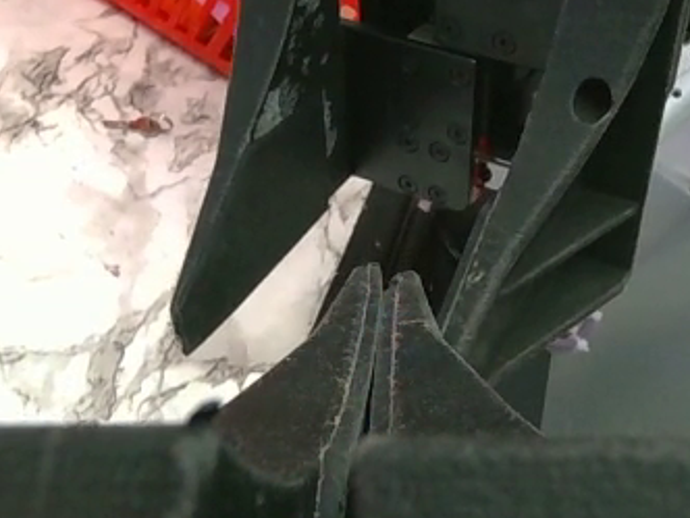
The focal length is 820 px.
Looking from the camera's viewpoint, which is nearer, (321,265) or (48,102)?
(48,102)

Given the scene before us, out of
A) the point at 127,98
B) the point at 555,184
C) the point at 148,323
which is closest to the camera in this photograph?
the point at 555,184

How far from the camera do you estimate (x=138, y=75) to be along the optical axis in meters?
0.509

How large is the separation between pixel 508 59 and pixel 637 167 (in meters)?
0.040

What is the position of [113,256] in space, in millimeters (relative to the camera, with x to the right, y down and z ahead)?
(-118, -2, 433)

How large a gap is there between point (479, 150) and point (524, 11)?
46 millimetres

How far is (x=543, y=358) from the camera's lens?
0.553m

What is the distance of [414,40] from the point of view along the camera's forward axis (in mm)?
209

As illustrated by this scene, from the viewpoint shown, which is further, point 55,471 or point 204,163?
point 204,163

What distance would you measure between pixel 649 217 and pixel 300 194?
1.951 ft

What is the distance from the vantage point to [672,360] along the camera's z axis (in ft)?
2.062

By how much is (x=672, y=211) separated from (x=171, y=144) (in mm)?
498

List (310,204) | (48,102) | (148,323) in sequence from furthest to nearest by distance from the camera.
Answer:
(48,102) → (148,323) → (310,204)

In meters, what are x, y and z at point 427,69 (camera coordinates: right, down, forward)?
(0.022, -0.049, 0.209)

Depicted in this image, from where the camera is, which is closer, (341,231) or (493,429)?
(493,429)

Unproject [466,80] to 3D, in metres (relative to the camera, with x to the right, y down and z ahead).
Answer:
(0.031, -0.046, 0.204)

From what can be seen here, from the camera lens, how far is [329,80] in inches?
8.44

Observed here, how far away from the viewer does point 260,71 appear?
19.1cm

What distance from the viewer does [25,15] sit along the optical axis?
49.0 centimetres

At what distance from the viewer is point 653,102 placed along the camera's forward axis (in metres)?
0.173

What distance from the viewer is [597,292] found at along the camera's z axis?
203 millimetres

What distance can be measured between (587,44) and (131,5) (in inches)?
16.50

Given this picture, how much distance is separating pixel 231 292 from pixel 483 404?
12.6 centimetres
